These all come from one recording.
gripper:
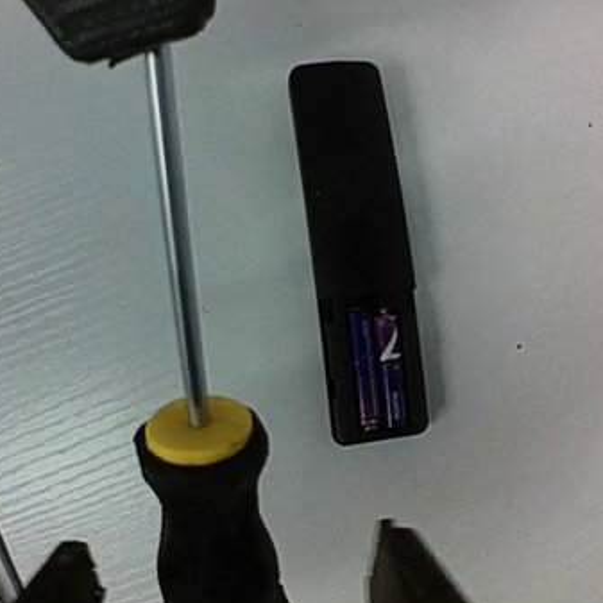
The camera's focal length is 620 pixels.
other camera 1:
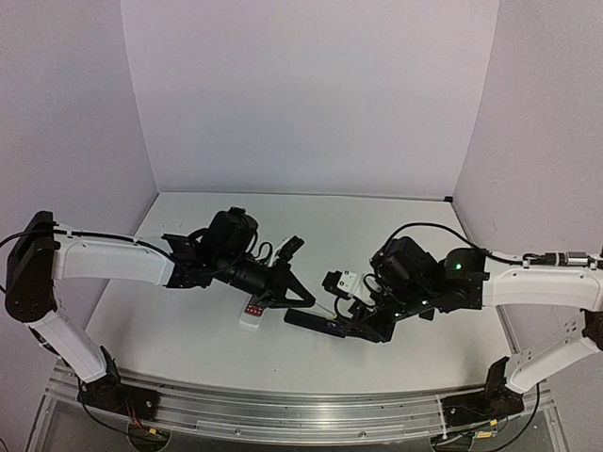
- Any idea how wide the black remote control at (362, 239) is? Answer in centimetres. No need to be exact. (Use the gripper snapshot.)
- I'd say 4 cm.
